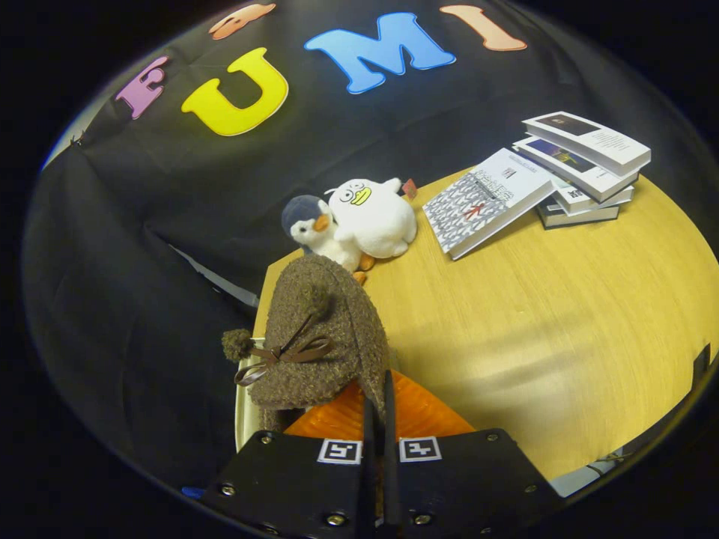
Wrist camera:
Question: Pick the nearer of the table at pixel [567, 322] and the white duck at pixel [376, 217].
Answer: Should be the table.

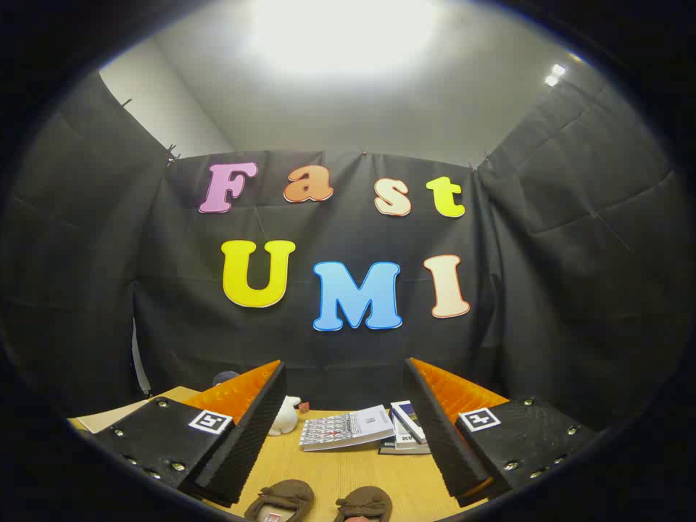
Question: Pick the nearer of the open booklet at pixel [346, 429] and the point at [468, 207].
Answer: Should be the open booklet at pixel [346, 429].

